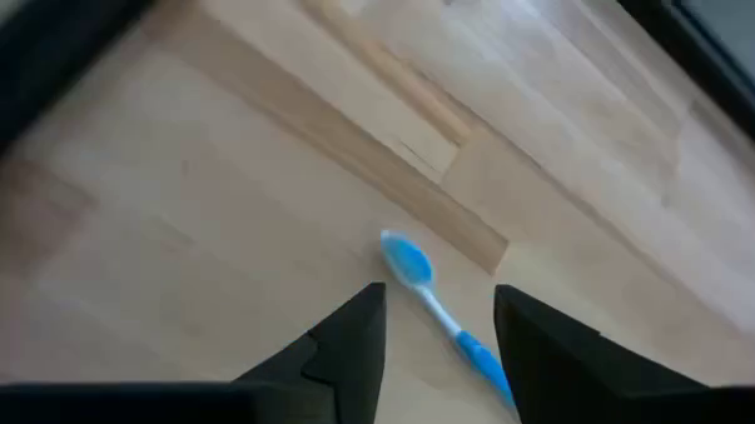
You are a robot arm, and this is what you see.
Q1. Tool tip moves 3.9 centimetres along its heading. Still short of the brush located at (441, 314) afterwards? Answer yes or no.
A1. yes

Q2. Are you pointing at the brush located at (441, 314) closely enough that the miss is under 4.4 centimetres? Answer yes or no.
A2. no

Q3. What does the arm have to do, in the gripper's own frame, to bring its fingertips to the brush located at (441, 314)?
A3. right by 0.9 centimetres, down by 5.7 centimetres, forward by 8.4 centimetres

